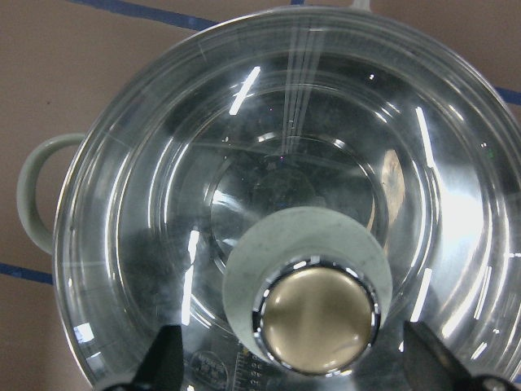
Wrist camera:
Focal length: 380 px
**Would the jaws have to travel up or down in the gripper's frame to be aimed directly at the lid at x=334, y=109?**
up

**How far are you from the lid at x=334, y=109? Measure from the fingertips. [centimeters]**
14.7 centimeters

